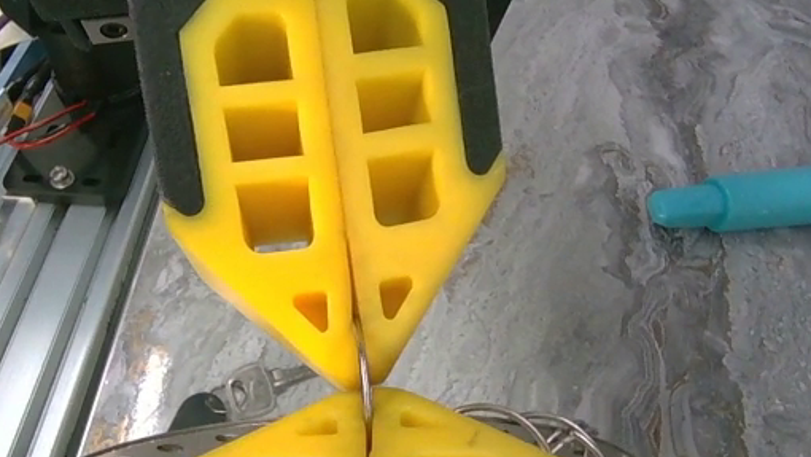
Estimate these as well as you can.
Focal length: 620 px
From which side should air be blown at the silvery key at x=248, y=389 to move it away from the photo's middle, left or right?
A. left
B. right
Answer: B. right
Which side, right or left, should the arm veer to avoid clipping the silvery key at x=248, y=389?
A. right
B. left
Answer: A. right
Rotating the image by a half turn, which half holds the black-headed key at x=191, y=413, right or left?
A. right
B. left
Answer: A. right
Would turning the camera left reduce the error in centring the black-headed key at x=191, y=413?
A. no
B. yes
Answer: B. yes
